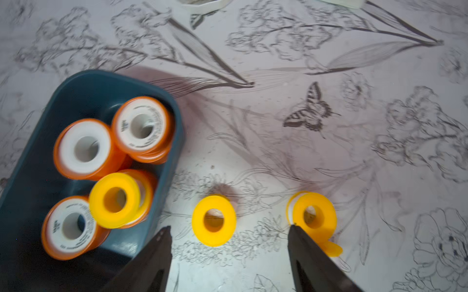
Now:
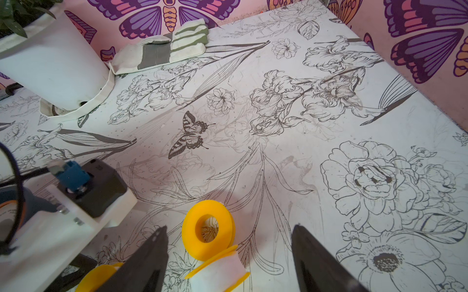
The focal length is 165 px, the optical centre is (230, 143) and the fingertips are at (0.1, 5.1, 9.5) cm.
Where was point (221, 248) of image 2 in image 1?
[321, 239]
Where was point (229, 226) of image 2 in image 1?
[333, 225]
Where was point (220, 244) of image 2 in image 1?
[321, 235]
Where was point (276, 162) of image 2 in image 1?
[382, 190]
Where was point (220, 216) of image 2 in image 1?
[329, 214]
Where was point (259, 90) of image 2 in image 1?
[401, 104]
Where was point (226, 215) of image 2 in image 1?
[333, 217]
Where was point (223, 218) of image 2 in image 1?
[330, 217]
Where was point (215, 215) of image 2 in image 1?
[324, 211]
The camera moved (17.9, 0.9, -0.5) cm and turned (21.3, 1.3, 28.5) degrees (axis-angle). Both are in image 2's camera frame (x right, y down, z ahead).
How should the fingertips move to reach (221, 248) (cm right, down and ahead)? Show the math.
Match in image 1: (321, 239)
Lens distortion: small
With the camera's turn undone = (321, 239) rotated by (-21.3, -1.3, -28.5) degrees = (402, 262)
Shift in x = 402 − 221 = 181 px
Pixels from centre = 402 − 230 = 172 px
Depth = (focal length × move right − pixels from centre × move ahead) ÷ shift = (165 × 17.9 − 172 × (-0.5)) ÷ 181 = (2953.5 − (-86)) ÷ 181 = 3039.5 ÷ 181 = 16.8 cm
Right of the camera ≈ -0.8 cm
Down from the camera ≈ 10.1 cm
From the fingertips = (right, down, depth) − fingertips = (-0.8, 10.1, 16.8) − (0.1, 5.1, 9.5) = (-0.9, 5.0, 7.3) cm
Between the fingers? no
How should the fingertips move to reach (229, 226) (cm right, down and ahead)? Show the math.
Match in image 1: (333, 225)
Lens distortion: small
With the camera's turn undone = (333, 225) rotated by (-21.3, -1.3, -28.5) degrees = (399, 236)
Shift in x = 399 − 229 = 170 px
Pixels from centre = 399 − 230 = 169 px
Depth = (focal length × move right − pixels from centre × move ahead) ÷ shift = (165 × 17.9 − 169 × (-0.5)) ÷ 170 = (2953.5 − (-84.5)) ÷ 170 = 3038 ÷ 170 = 17.9 cm
Right of the camera ≈ -0.1 cm
Down from the camera ≈ 8.4 cm
From the fingertips = (right, down, depth) − fingertips = (-0.1, 8.4, 17.9) − (0.1, 5.1, 9.5) = (-0.2, 3.3, 8.4) cm
Between the fingers? no
